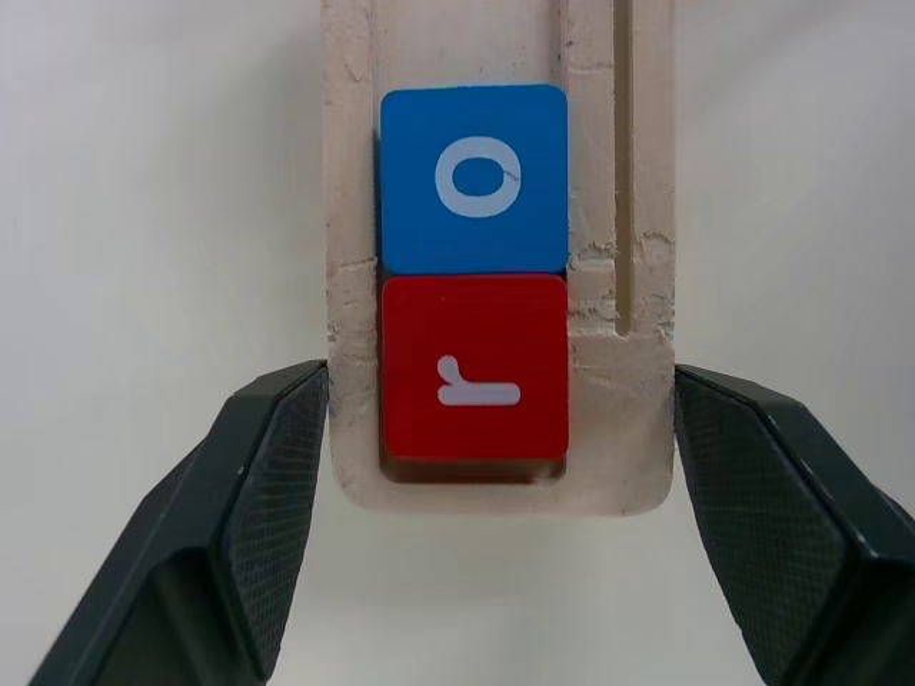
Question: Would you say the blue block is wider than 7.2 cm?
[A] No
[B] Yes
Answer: A

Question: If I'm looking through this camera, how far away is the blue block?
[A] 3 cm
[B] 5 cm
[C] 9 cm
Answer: C

